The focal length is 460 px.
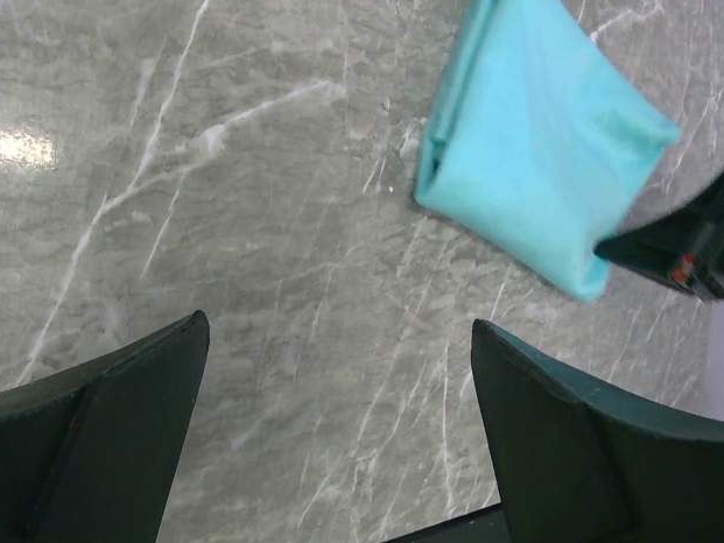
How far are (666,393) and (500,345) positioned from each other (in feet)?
1.946

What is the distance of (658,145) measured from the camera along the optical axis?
0.400 meters

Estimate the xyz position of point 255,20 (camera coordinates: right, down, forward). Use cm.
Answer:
(-5.8, -13.8, 24.8)

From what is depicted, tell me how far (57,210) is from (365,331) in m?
0.186

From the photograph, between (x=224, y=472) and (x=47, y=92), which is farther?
(x=224, y=472)

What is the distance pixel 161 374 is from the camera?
0.374ft

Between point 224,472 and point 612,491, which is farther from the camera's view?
point 224,472

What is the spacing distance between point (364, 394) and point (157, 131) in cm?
20.4

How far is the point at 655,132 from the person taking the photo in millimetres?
390

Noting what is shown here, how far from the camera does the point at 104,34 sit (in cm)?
20.9

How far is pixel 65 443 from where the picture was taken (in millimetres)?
77

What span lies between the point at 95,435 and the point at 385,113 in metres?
0.263

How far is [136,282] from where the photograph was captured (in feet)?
0.738

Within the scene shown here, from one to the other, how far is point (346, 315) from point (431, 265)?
79 mm

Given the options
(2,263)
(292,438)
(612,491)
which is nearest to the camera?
(612,491)

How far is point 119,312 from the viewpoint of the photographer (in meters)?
0.221

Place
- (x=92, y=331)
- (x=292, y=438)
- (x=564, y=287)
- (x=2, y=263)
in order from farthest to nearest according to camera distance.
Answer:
(x=564, y=287)
(x=292, y=438)
(x=92, y=331)
(x=2, y=263)

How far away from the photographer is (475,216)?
1.079 ft

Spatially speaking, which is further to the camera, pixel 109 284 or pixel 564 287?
pixel 564 287

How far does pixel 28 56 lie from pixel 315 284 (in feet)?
0.581

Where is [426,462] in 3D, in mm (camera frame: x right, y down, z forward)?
(49, 146, 347)

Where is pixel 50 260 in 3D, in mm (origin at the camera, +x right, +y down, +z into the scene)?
(-142, -5, 204)

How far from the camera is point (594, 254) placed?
411 millimetres
